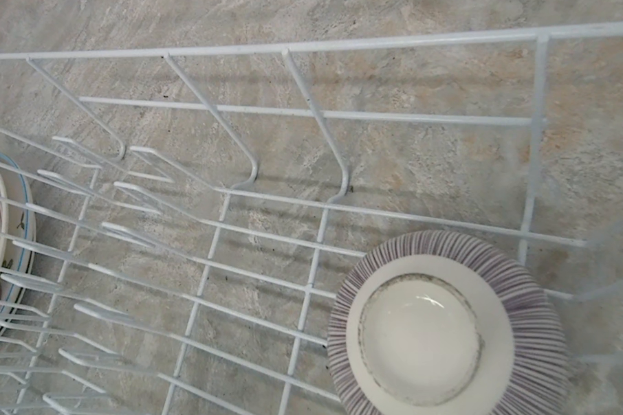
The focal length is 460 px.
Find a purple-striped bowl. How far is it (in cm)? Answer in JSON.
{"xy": [447, 354], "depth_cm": 18.2}
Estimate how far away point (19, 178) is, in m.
0.43
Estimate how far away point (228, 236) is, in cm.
35.2
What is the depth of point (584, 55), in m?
0.27
